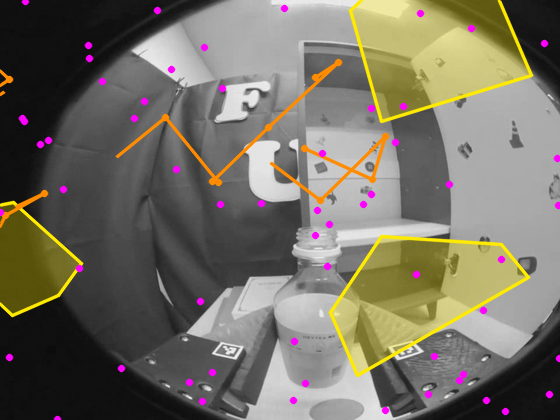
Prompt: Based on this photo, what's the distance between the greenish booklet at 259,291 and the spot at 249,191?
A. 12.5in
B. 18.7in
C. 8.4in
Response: B.

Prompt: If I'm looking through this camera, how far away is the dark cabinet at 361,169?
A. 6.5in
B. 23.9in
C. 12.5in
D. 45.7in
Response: B.

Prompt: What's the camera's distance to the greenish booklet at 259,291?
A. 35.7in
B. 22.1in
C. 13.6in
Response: B.

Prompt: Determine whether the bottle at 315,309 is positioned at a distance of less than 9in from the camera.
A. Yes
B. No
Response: A.

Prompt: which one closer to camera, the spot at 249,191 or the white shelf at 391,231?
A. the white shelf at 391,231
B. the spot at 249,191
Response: A.

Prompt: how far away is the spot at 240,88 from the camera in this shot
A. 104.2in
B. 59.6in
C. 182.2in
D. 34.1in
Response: D.

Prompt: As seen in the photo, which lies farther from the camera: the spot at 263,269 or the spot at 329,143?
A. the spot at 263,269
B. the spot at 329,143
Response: A.

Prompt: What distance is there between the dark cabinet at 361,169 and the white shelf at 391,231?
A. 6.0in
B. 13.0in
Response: B.

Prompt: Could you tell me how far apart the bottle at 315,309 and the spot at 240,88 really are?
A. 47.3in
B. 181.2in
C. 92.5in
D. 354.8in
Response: A.

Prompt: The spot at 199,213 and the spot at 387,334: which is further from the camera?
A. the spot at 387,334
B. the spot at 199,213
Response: B.

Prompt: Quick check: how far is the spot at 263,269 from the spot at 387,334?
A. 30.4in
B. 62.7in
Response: A.

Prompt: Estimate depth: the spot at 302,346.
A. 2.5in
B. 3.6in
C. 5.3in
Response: B.

